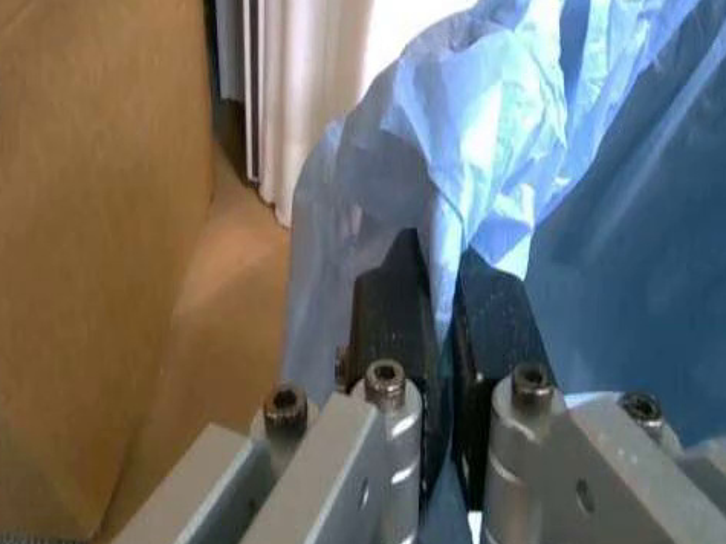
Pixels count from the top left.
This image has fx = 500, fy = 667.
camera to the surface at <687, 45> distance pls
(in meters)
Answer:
About 0.152 meters from the camera.
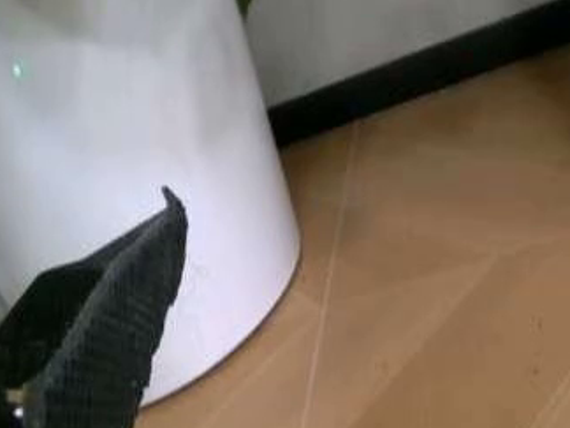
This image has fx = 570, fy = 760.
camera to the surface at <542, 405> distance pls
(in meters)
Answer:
About 0.427 meters from the camera.
